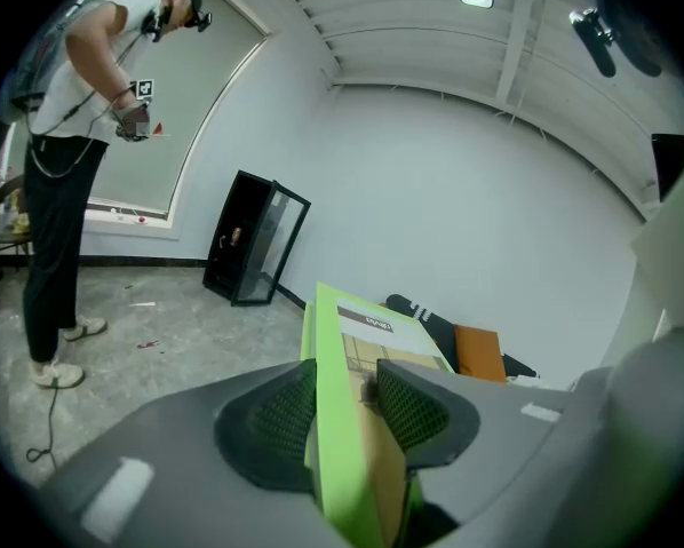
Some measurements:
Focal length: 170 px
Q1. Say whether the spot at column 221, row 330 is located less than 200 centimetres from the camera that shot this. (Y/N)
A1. Y.

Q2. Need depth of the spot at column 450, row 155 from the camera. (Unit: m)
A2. 1.205 metres.

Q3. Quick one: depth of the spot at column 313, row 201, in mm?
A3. 1779 millimetres.

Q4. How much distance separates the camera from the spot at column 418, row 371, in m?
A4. 0.088 metres.

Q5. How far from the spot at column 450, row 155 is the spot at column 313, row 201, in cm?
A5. 140.8 centimetres.

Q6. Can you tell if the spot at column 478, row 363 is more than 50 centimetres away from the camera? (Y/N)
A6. Y.

